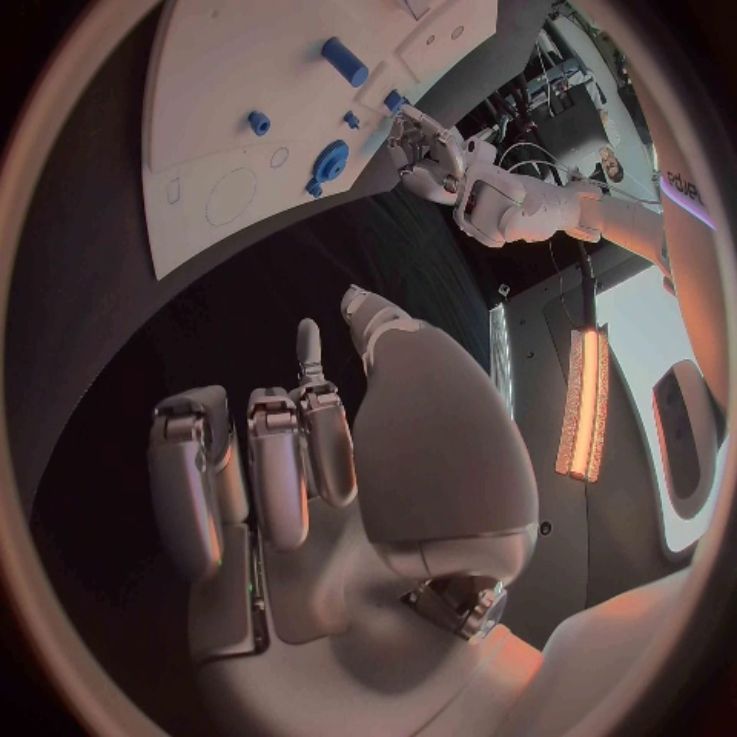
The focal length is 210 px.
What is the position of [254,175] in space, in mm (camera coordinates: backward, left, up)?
(-165, 114, 162)

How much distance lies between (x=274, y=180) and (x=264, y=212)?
4.7cm

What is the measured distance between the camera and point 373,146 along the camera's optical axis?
29.6cm

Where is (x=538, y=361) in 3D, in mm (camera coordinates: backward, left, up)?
(-1609, -1725, 53)

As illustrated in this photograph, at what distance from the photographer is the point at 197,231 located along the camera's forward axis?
0.504 ft

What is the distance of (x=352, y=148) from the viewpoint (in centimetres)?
25.9

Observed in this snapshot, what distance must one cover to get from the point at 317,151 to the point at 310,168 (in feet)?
0.09

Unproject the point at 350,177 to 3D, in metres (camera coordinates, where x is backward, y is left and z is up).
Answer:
(-0.350, 0.023, 0.307)

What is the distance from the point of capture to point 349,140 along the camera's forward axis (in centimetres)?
23.6

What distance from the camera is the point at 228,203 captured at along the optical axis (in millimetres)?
164

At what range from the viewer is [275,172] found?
18.7 cm

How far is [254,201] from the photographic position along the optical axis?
0.651ft

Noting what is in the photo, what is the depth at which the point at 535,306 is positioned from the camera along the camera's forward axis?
2042 mm

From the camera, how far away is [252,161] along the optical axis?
14.8 cm
